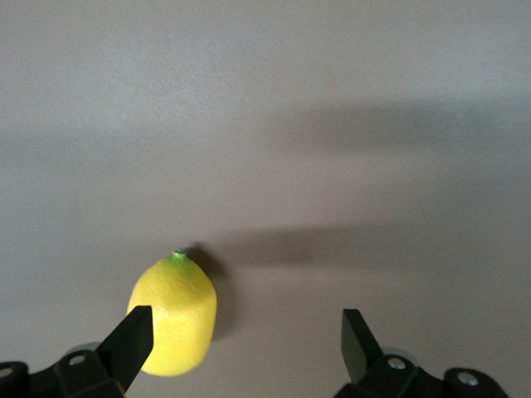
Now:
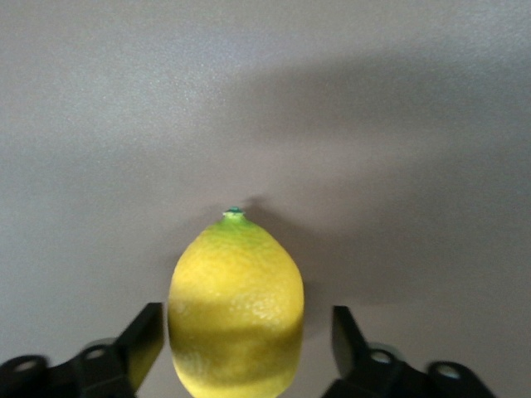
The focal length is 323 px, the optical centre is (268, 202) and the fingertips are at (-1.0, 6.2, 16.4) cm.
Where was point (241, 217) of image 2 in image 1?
[184, 256]
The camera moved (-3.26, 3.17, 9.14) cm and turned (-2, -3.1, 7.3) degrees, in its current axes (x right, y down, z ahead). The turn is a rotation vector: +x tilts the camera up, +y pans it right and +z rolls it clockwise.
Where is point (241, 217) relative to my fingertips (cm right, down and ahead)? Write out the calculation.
In image 1: (184, 256)
Lens distortion: small
Corrected for the turn = (184, 256) rotated by (2, 3.1, -7.3) degrees = (209, 253)
Parallax in y = 253 - 217 = 36 px
Pixels from centre = 253 - 202 = 51 px
Depth = (focal length * move down - pixels from centre * move ahead) / parallax = (323 * 3.17 - 51 * 9.14) / 36 = (1023.91 - 466.14) / 36 = 557.77 / 36 = 15.5 cm
Right of the camera = (x - centre x) * depth / focal length = (241 - 268) * 15.5 / 323 = -1.3 cm
Down from the camera = (y - centre y) * depth / focal length = (217 - 202) * 15.5 / 323 = 0.7 cm
From the fingertips = (right, down, depth) - fingertips = (-1.3, 0.7, 15.5) - (-1.0, 6.2, 16.4) = (-0.3, -5.5, -0.9) cm
Would closing now pinch that exact spot? no
